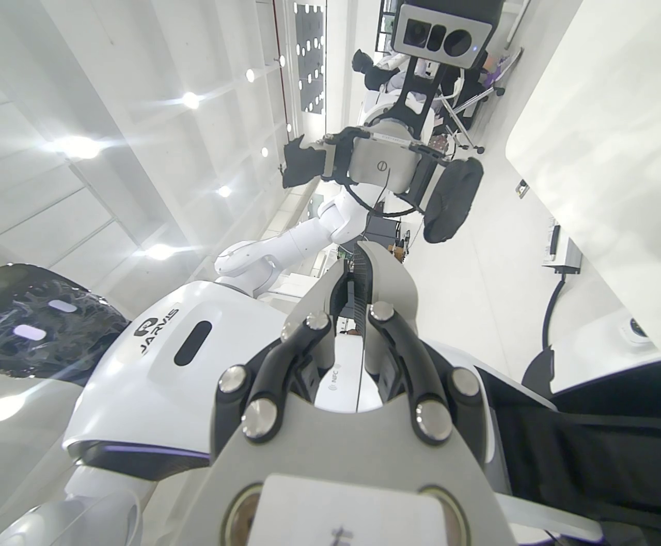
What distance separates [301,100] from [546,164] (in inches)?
303.87

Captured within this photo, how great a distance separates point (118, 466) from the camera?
0.293 meters

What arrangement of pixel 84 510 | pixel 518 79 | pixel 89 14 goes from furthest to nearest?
pixel 89 14 > pixel 518 79 > pixel 84 510

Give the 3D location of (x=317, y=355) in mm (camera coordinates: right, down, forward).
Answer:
(-12, 36, 83)

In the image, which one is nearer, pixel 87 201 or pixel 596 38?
pixel 596 38

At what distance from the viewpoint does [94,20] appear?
307.5 centimetres

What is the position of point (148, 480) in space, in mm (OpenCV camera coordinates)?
(-279, 310, 316)

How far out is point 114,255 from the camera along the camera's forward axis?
4048mm

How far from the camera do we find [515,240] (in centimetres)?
149.2

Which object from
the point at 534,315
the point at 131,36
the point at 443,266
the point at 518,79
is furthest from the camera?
the point at 131,36

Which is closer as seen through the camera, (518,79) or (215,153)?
(518,79)

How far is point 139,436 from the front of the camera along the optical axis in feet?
0.957

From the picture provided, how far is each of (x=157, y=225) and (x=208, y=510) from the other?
5848 mm

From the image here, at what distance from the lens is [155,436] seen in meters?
0.296

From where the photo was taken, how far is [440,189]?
167 mm

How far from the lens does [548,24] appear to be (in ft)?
5.174

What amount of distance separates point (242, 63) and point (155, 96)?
216.1 centimetres

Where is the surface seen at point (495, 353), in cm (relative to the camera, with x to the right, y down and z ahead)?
(92.8, 62.9, 146.9)

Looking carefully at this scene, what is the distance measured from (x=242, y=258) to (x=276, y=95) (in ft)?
23.839

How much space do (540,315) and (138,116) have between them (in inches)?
227.32

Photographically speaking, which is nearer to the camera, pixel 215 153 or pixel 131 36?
pixel 131 36

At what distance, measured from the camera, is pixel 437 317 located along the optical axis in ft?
8.214

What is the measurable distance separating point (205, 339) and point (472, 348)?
73.57 inches
